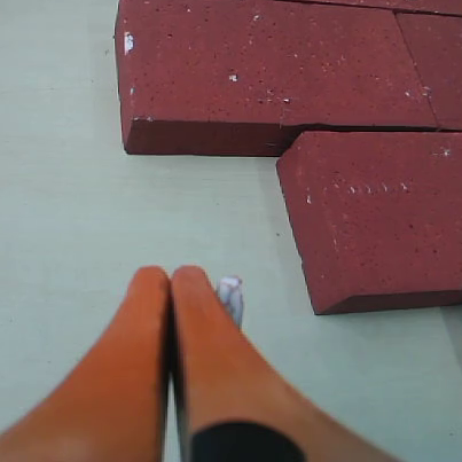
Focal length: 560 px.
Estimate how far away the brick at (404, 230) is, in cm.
40.6
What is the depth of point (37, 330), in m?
0.345
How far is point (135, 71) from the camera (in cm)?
39.7
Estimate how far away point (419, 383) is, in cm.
38.6
